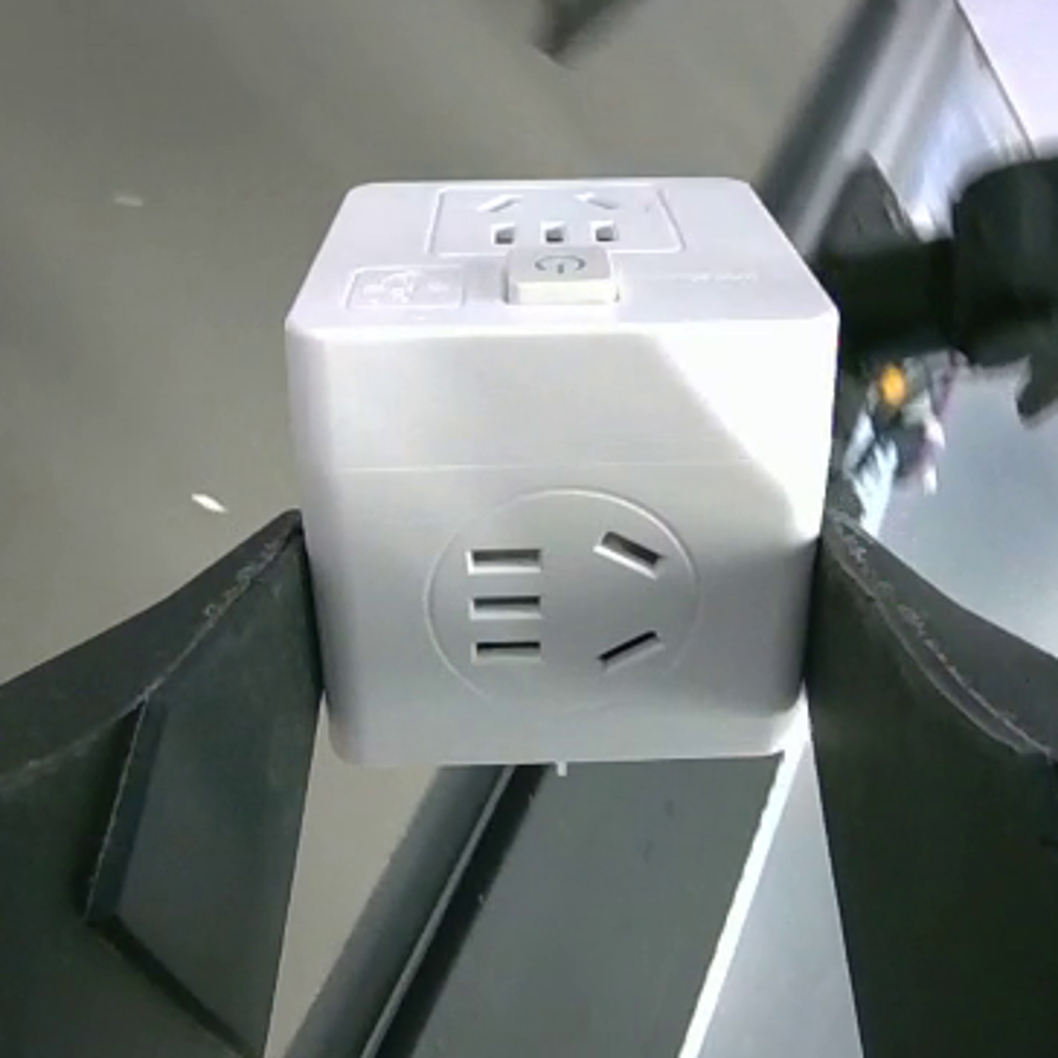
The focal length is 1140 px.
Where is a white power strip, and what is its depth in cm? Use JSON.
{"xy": [562, 385], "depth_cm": 11.6}
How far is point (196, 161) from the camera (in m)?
0.342
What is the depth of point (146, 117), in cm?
33.2
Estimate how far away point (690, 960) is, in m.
0.435
